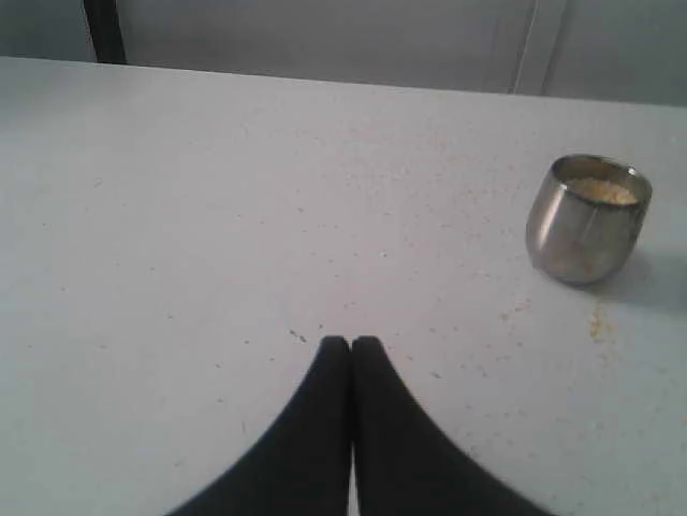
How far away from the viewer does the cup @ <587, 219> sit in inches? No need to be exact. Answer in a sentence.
Looking through the camera, the cup @ <587, 219> is about 14 in away.
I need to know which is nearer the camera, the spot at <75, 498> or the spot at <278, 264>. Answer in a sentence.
Measured from the camera, the closer of the spot at <75, 498> and the spot at <278, 264> is the spot at <75, 498>.
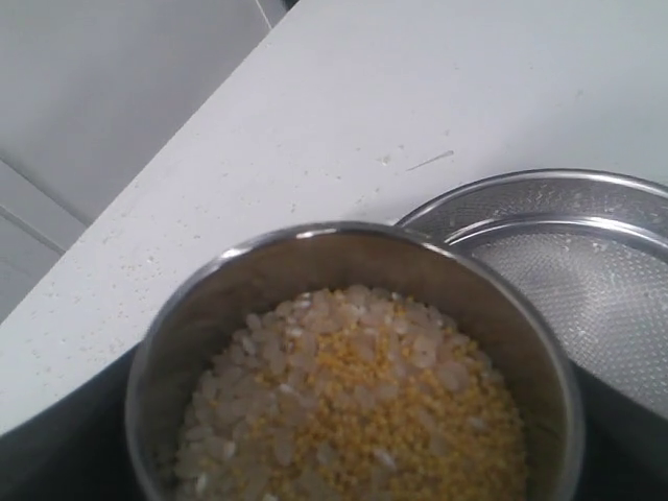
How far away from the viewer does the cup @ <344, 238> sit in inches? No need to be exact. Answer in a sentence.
Looking through the camera, the cup @ <344, 238> is about 4 in away.
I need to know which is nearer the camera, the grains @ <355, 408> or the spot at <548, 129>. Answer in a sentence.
Measured from the camera, the closer of the grains @ <355, 408> and the spot at <548, 129> is the grains @ <355, 408>.
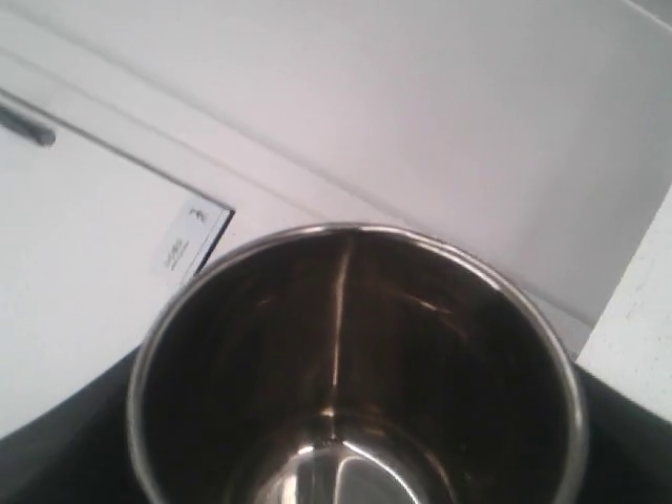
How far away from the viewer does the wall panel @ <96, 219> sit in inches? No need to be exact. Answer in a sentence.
Looking through the camera, the wall panel @ <96, 219> is about 32 in away.
